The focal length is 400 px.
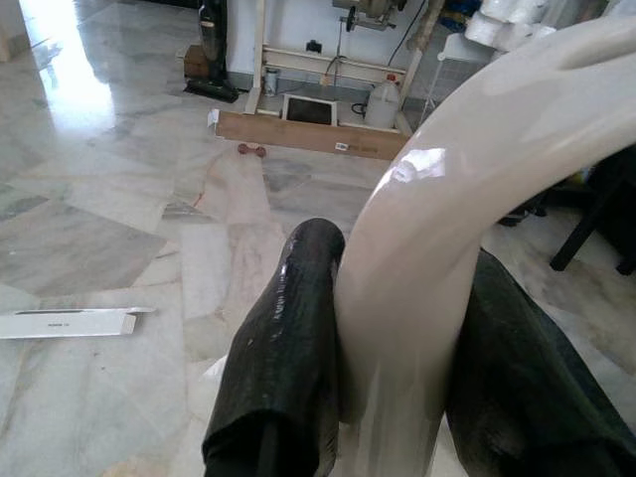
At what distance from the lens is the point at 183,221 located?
3.875 ft

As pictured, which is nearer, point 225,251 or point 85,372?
point 85,372

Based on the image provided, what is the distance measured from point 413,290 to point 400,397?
0.02m

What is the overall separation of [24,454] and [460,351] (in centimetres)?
86.8

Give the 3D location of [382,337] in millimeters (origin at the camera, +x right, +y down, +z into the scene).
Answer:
(10, 16, 61)

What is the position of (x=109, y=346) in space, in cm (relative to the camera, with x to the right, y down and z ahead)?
(-43.8, 24.2, 83.5)

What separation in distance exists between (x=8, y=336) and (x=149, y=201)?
0.53 metres

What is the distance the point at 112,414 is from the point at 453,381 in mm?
841

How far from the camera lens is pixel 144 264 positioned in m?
1.02

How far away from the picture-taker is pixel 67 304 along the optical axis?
896 mm

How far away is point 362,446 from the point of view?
0.07 meters

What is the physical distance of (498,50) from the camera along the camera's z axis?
147.9 cm

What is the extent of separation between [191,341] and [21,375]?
31.3 cm

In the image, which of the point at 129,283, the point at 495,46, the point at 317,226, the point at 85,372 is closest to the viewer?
the point at 317,226

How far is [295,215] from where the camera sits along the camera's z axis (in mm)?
1290

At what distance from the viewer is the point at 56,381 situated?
2.511 ft

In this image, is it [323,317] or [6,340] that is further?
[6,340]

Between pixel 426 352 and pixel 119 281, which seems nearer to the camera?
pixel 426 352

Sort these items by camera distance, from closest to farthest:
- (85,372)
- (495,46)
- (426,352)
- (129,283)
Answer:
(426,352) < (85,372) < (129,283) < (495,46)

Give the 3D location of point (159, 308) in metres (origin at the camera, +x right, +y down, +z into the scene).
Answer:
(-0.369, 0.180, 0.926)

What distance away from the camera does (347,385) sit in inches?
2.69

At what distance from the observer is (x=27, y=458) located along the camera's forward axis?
66.5 cm

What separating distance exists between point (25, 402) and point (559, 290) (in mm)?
1375
